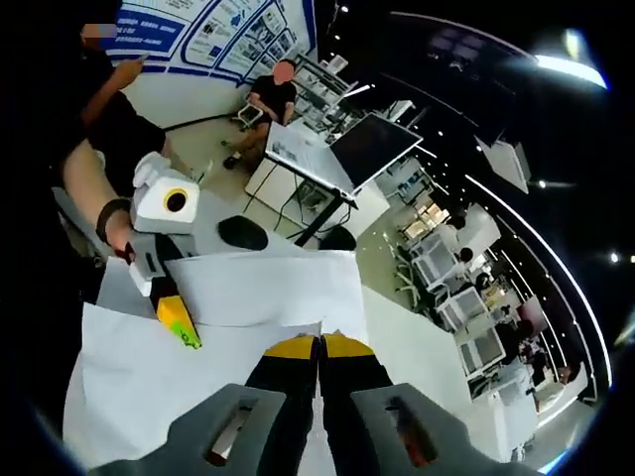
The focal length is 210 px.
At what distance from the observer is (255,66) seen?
2279 mm

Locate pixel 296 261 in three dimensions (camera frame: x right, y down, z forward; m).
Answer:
(-0.017, 0.016, 0.157)

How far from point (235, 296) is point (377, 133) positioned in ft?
2.004

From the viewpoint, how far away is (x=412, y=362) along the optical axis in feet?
1.526

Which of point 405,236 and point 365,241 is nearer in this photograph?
point 365,241

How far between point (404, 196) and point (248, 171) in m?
3.787

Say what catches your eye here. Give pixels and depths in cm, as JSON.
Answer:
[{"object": "monitor", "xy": [372, 149], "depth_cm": 54.5}]

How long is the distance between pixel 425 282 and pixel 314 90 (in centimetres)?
422.9

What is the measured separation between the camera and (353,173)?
55.5 cm

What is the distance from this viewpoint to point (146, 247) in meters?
0.155

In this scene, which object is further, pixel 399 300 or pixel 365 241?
pixel 365 241

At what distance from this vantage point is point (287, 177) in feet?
5.655

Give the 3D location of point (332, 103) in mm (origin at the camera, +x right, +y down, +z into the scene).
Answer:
(320, -2957, 3805)

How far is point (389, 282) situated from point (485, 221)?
14.575 ft

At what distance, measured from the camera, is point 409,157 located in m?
4.448

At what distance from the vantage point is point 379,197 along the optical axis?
5.996 ft

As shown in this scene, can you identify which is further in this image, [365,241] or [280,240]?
[365,241]

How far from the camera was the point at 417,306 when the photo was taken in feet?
8.708
